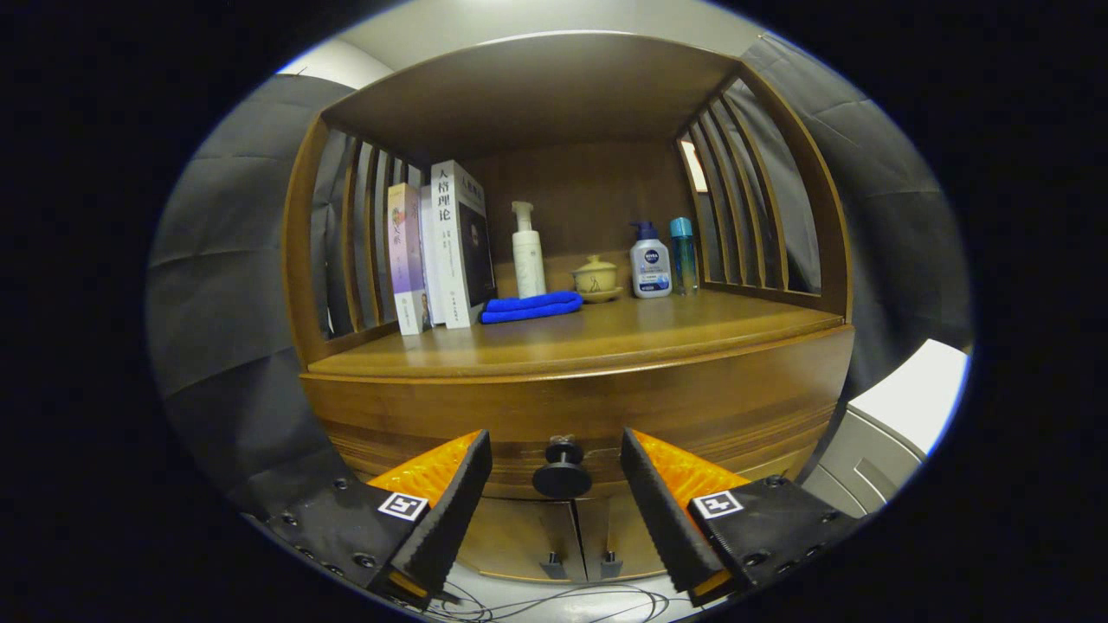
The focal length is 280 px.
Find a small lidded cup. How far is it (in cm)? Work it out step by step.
Position in the image: (595, 277)
Edge pixels: (575, 283), (617, 274)
Apparent span = √((617 - 575)² + (283 - 274)²) = 43 px
Real span ≈ 6.7 cm
Distance from the camera = focal length × real span / apparent span = 280 × 6.7 / 43 = 43.6 cm
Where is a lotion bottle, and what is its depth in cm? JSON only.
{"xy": [650, 262], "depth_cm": 41.1}
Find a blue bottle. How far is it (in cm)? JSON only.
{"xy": [683, 245], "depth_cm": 40.7}
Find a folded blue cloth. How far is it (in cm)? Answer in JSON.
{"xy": [531, 307], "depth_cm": 35.5}
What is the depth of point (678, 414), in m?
0.17
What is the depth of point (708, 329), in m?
0.21
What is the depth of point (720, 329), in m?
0.20
